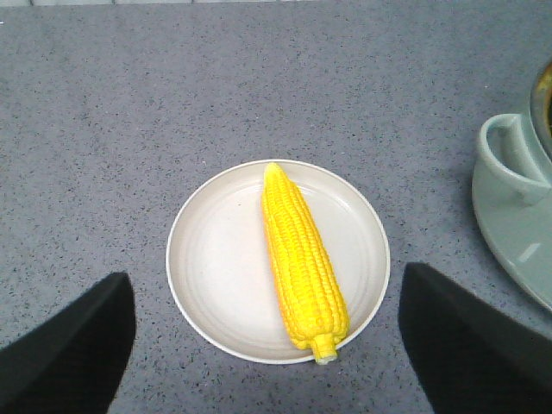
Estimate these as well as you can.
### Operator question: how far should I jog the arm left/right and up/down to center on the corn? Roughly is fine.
4 centimetres to the right and 13 centimetres down

